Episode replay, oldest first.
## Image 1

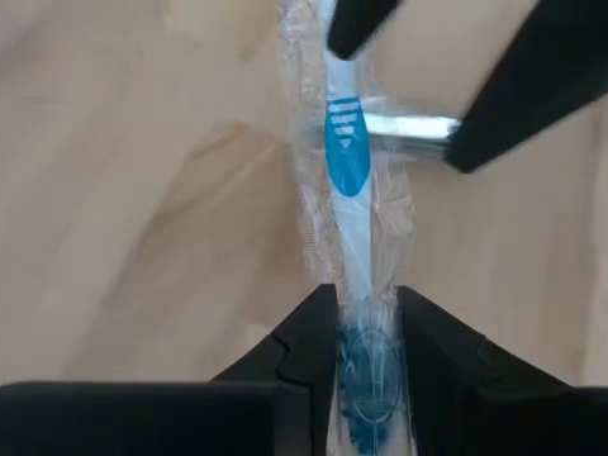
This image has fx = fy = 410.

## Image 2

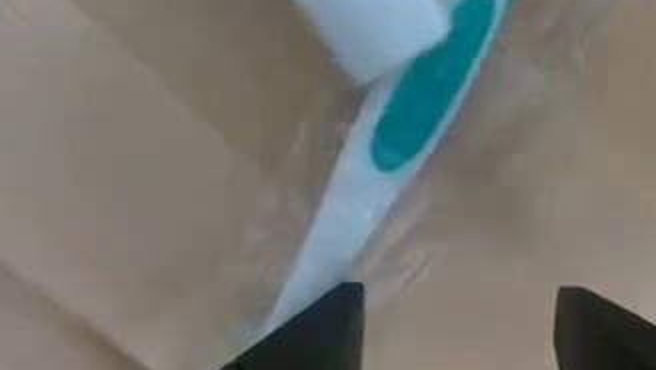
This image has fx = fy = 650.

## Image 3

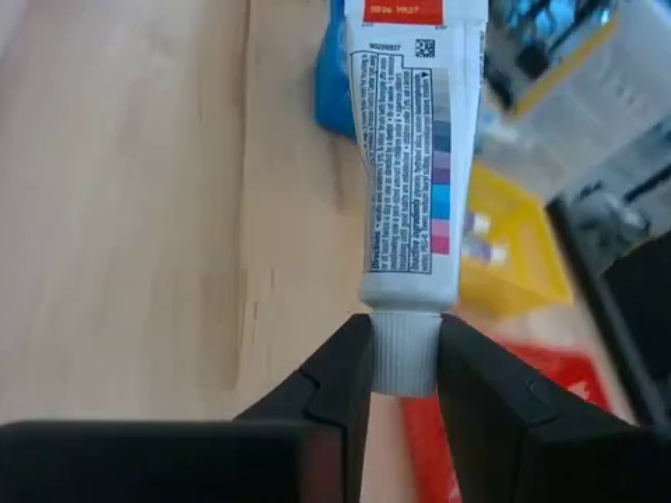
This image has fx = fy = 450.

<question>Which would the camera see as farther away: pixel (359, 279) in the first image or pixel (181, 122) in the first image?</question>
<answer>pixel (181, 122) in the first image</answer>
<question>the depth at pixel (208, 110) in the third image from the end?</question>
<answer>7.3 inches</answer>
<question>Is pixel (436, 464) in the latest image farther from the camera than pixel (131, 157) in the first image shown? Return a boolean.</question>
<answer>true</answer>
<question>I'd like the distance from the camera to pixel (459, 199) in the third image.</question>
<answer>3.9 inches</answer>
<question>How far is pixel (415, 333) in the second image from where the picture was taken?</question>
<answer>5.0 inches</answer>
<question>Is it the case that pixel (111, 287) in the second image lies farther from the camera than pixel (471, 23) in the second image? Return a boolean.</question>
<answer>true</answer>
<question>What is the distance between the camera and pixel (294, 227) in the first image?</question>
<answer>6.6 inches</answer>
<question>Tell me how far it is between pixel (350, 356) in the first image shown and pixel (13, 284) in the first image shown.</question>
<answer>4.9 inches</answer>
